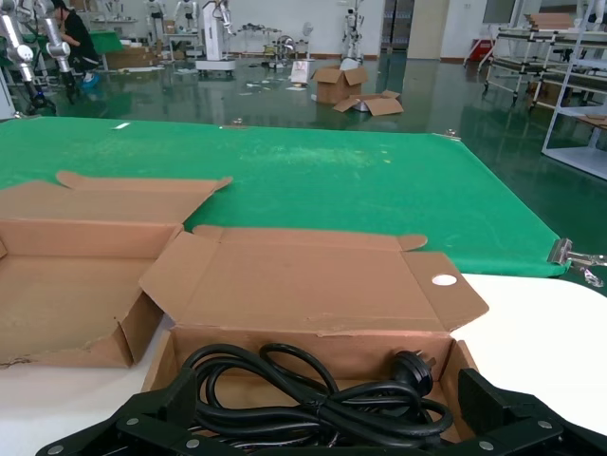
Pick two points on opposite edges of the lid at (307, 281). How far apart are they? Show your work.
Actual span: about 31.4 cm
Opposite edges: (145, 274), (471, 289)
Span in the image = sqrt((471 - 145)^2 + (289 - 274)^2) = 326 px
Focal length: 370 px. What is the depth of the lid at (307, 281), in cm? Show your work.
Distance = focal length * actual span / span in the image = 370 * 31.4 / 326 = 35.6 cm
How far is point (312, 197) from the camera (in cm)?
61.0
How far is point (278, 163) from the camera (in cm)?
73.5
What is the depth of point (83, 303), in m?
0.400
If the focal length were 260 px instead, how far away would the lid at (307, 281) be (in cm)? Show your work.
Distance = focal length * actual span / span in the image = 260 * 31.4 / 326 = 25.0 cm
